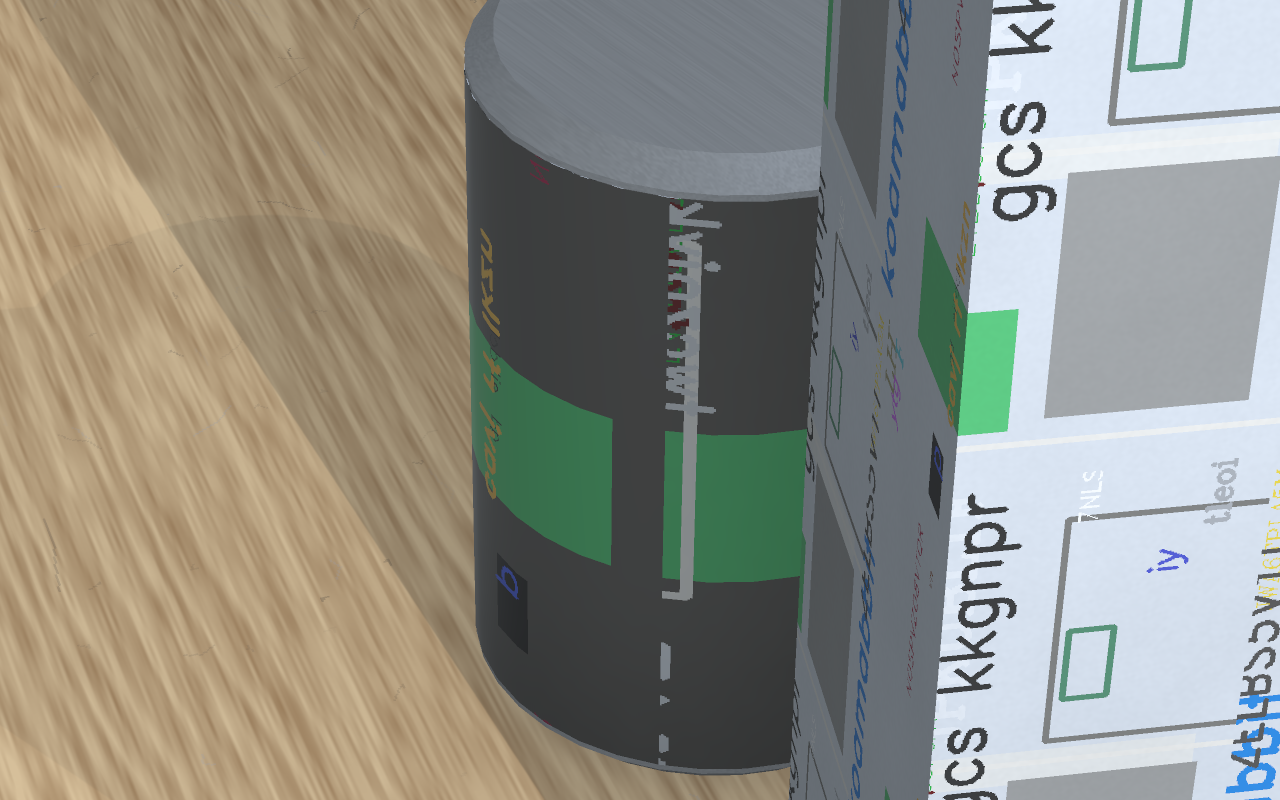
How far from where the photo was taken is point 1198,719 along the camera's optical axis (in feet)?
1.276

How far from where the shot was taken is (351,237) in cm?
64.1

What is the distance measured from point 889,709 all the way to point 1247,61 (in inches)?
3.99

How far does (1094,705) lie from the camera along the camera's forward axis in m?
0.385

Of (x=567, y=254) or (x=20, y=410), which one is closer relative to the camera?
(x=567, y=254)

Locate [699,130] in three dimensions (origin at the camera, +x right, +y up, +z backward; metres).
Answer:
(0.008, 0.036, -0.463)

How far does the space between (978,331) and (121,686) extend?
0.737 feet

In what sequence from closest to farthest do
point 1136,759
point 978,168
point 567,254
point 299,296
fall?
point 978,168 → point 1136,759 → point 567,254 → point 299,296

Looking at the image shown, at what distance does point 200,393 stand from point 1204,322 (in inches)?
10.98

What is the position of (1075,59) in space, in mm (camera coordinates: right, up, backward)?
(42, 33, -335)

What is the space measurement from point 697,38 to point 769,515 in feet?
0.221

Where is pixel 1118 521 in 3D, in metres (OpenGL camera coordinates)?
(0.051, -0.013, -0.370)

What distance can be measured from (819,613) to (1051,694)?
6.5 cm

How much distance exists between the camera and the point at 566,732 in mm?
523

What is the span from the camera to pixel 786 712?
513 mm

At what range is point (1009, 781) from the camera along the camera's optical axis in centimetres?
39.0

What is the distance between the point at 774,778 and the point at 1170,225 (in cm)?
19.3

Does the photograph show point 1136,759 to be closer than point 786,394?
Yes

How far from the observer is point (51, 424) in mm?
593

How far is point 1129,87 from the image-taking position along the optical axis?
33.8cm

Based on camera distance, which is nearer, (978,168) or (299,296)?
(978,168)

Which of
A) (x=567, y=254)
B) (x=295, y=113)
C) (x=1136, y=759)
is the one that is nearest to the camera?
(x=1136, y=759)

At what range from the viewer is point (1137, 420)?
362mm
